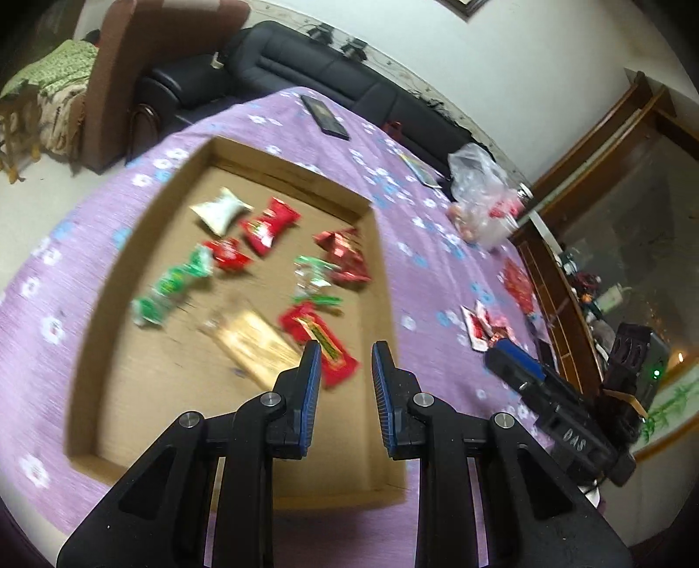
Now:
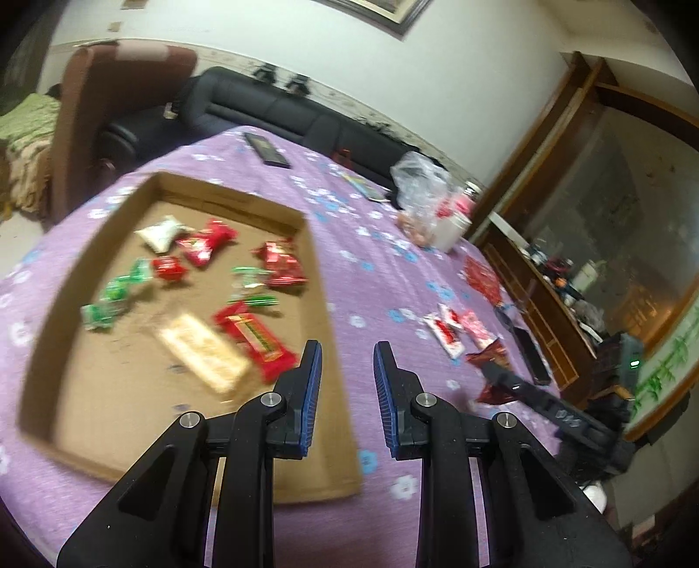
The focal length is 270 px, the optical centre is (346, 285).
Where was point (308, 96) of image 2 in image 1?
[365, 62]
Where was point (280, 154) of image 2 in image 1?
[339, 124]
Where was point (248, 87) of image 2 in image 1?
[303, 45]
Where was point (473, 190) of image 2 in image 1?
[524, 193]
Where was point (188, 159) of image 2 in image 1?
[245, 121]
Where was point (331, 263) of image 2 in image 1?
[389, 256]
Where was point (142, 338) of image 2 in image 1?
[199, 338]
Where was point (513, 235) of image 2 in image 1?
[549, 239]
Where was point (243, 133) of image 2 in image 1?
[300, 96]
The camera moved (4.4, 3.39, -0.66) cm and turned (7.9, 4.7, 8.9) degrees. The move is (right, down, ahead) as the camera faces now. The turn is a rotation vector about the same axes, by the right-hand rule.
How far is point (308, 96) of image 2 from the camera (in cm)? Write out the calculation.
Same point in image 1: (365, 62)
Lens distortion: too large to triangulate
Estimated depth ≈ 140.5 cm
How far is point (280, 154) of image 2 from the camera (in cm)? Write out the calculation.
Same point in image 1: (339, 124)
Lens distortion: too large to triangulate
Estimated depth ≈ 56.8 cm
